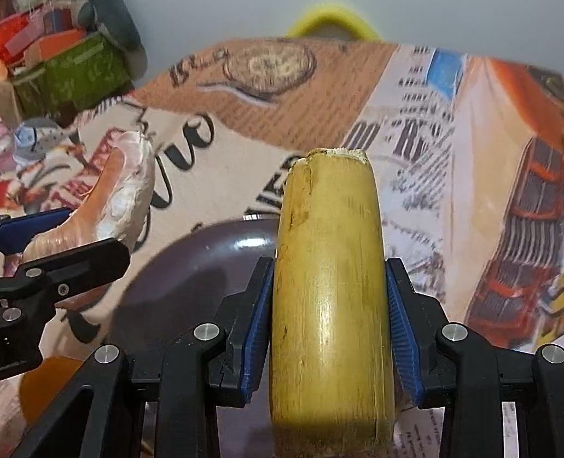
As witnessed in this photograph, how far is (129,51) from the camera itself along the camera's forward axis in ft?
4.242

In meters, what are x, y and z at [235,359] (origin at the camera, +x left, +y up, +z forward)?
(0.012, -0.031, 0.076)

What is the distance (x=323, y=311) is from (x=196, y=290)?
0.535 ft

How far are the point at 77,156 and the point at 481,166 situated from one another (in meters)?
0.451

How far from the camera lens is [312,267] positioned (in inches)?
3.88

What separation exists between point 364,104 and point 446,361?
1.177 feet

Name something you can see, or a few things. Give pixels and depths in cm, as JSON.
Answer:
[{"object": "plate", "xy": [205, 289], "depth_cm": 23.5}, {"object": "wedge", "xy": [118, 196], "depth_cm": 14.0}]

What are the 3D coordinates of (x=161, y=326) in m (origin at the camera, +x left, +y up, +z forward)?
(0.084, -0.068, 0.216)

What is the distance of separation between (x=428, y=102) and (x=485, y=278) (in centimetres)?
22.5

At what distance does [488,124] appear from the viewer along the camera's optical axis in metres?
0.296

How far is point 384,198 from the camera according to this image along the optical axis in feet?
0.907

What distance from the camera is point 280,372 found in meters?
0.089

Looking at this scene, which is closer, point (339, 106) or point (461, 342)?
point (461, 342)

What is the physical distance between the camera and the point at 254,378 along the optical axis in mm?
78

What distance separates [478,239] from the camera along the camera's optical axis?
0.229m

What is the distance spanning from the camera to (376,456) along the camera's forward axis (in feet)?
0.496

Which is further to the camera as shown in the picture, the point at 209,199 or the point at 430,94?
the point at 430,94

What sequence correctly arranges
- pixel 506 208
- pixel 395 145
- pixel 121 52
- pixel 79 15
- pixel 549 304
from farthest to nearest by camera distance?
pixel 121 52 > pixel 79 15 > pixel 395 145 > pixel 506 208 > pixel 549 304
